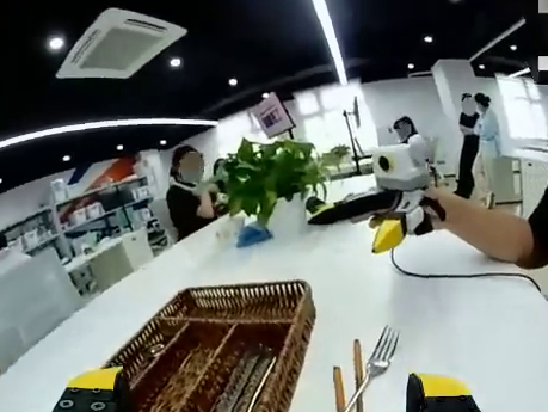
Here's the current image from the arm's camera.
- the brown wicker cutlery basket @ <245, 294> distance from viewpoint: 15.6 inches
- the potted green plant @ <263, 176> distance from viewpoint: 27.3 inches
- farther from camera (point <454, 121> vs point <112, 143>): point <112, 143>
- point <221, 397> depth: 8.4 inches
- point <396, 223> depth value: 10.0 inches
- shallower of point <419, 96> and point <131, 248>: point <131, 248>
